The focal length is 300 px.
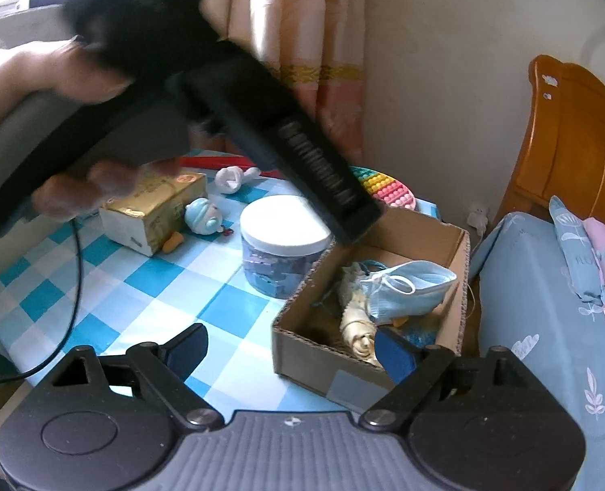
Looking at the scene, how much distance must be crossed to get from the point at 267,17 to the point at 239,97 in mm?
618

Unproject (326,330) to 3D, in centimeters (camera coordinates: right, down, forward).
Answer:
(2.3, 8.0, 27.6)

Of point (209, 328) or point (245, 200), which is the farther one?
point (245, 200)

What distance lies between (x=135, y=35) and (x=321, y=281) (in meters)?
0.248

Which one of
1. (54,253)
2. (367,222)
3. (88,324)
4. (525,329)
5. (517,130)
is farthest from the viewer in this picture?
(517,130)

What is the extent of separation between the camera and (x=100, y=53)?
6.4 cm

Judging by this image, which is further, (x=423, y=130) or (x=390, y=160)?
(x=390, y=160)

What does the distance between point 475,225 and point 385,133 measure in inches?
21.44

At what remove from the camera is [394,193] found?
53.6 cm

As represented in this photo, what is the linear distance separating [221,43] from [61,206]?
3.67 inches

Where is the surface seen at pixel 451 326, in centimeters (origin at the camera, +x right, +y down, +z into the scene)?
(13.0, 6.9, 23.3)

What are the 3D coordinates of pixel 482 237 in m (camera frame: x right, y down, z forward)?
(0.769, -0.043, 1.126)

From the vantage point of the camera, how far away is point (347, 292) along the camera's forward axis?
297 millimetres

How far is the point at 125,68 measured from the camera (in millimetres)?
70

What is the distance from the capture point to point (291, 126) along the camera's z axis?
0.269 ft

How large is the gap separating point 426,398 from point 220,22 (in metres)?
0.834

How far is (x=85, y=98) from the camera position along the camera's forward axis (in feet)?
0.243

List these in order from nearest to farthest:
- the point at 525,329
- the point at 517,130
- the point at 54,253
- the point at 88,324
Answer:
1. the point at 88,324
2. the point at 54,253
3. the point at 525,329
4. the point at 517,130

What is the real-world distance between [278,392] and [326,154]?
20.6cm

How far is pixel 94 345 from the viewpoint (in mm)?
233

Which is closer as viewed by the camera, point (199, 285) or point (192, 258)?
point (199, 285)

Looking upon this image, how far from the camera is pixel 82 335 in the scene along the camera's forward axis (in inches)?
9.39

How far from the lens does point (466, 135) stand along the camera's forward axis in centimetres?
99.8
